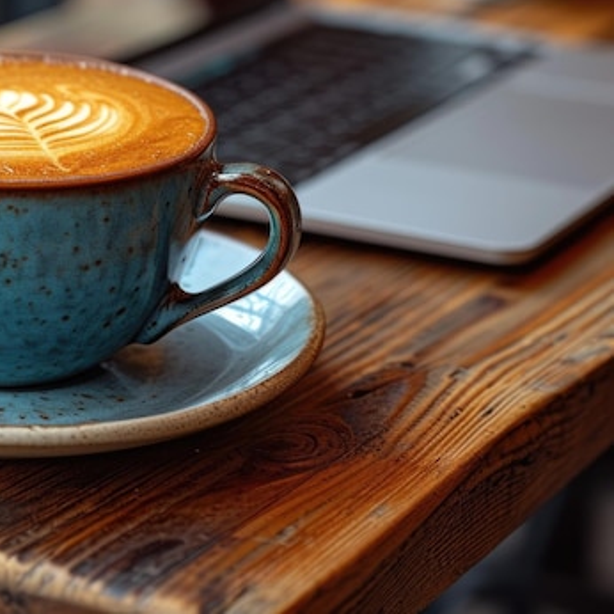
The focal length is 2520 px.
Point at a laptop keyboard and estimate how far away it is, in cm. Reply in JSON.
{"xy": [336, 93], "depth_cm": 100.2}
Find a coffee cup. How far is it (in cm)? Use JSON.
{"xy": [15, 208], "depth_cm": 64.4}
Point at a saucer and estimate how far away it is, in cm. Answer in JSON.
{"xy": [16, 419], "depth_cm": 66.7}
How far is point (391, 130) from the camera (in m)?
0.949
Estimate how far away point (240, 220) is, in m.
0.852
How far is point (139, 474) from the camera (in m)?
0.663
